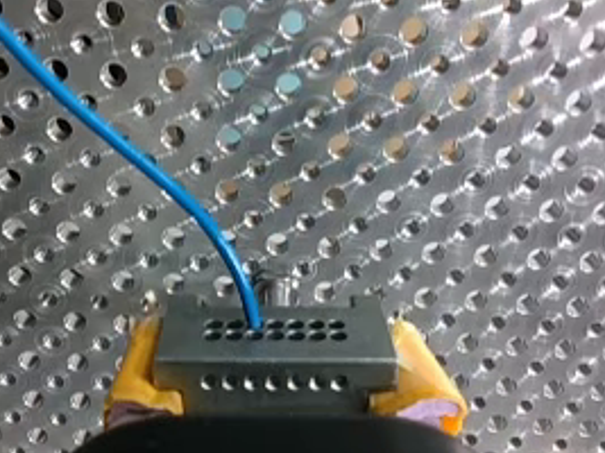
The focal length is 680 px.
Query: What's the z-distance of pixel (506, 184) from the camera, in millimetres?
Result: Maybe 255 millimetres.
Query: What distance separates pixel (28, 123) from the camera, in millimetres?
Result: Estimated at 239 millimetres.
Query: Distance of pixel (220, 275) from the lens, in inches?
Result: Depth: 10.5 inches.
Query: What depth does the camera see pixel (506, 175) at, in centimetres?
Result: Maybe 25.4 centimetres.
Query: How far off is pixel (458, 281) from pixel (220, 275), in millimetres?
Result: Somewhere around 94 millimetres.
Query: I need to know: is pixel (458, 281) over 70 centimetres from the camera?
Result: nope
